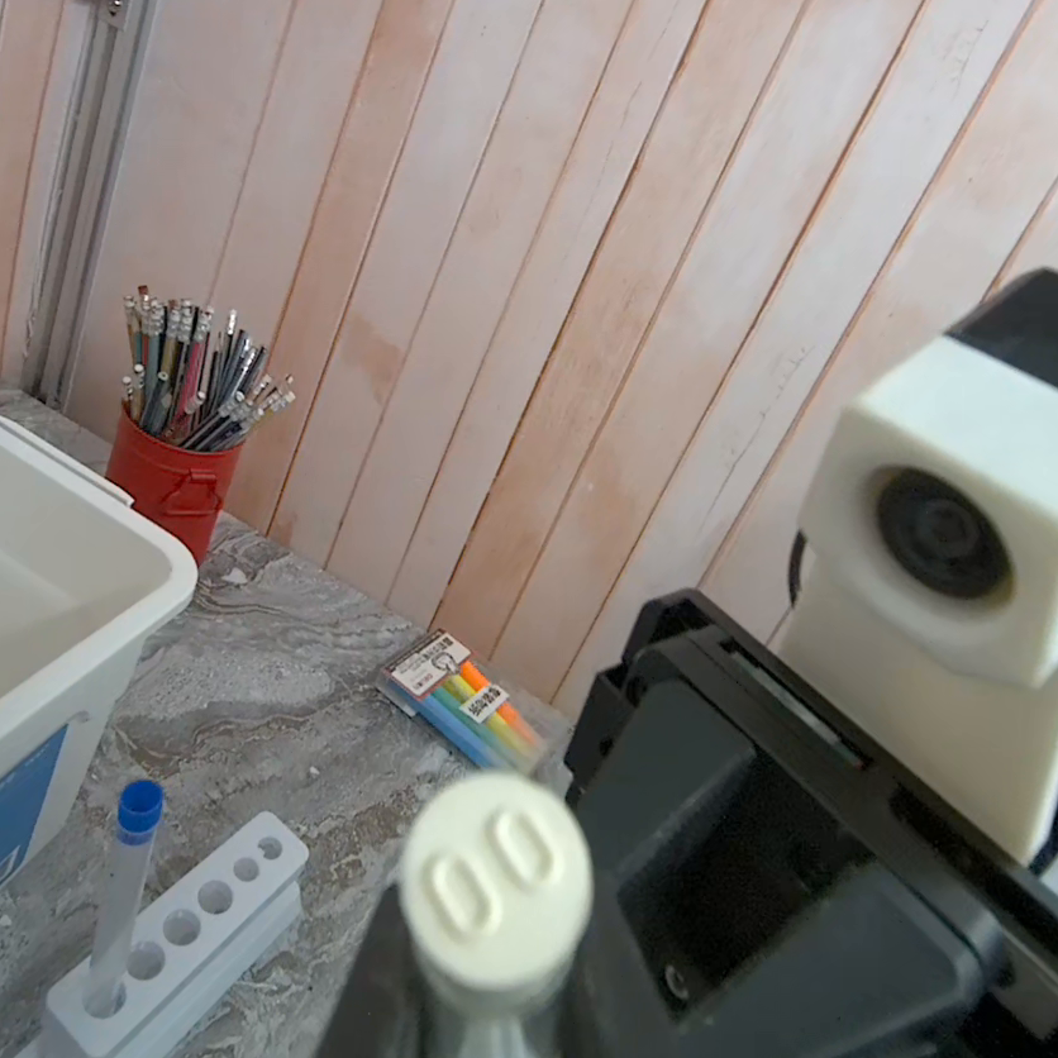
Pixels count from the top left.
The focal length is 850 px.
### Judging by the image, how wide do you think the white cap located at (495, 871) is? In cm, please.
Approx. 1.6 centimeters.

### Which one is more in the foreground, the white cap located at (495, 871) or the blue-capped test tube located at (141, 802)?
The white cap.

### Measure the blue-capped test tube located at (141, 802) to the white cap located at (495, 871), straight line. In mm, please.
Approx. 294 millimeters.

